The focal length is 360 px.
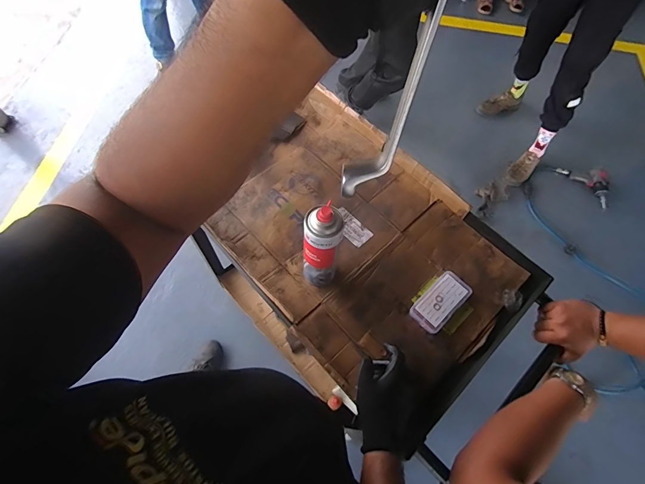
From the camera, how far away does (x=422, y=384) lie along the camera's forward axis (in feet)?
2.073

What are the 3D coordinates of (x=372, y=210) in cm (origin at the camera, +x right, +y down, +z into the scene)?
(11.5, -7.3, 80.9)

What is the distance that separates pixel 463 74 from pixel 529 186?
0.756 m

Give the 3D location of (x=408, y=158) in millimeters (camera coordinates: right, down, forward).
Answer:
(200, -193, 825)

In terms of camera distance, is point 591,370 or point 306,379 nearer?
point 306,379

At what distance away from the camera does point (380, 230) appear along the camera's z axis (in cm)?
78.4

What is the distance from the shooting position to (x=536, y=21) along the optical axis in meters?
1.682

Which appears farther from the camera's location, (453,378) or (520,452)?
(453,378)

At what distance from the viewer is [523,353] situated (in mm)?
679

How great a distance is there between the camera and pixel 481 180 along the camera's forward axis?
1809mm

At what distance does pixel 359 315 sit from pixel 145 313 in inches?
49.00

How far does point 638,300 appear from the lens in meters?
1.465

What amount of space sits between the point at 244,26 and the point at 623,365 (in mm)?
1873

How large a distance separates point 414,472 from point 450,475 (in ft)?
3.164

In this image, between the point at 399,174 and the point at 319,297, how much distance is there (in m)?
0.353

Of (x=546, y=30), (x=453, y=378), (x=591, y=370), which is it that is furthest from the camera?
(x=546, y=30)

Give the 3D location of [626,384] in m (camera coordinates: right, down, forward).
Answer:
(1.188, 0.556, 1.389)

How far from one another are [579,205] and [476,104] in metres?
0.785

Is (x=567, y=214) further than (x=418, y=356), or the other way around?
(x=567, y=214)

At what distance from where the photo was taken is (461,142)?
1948mm

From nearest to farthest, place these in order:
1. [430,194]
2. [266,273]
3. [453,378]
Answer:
[453,378], [266,273], [430,194]

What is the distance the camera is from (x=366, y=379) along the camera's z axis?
57.8cm

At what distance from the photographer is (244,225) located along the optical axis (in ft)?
2.533
